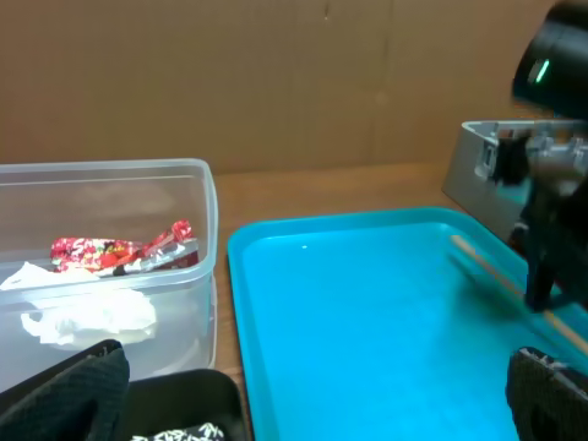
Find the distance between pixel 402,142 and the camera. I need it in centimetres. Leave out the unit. 66
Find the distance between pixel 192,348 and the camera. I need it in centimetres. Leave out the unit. 28
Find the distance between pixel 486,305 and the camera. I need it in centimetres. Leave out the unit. 36
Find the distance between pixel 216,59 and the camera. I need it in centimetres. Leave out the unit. 53
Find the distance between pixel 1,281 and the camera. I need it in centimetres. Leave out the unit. 37
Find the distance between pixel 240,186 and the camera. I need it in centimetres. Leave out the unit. 58
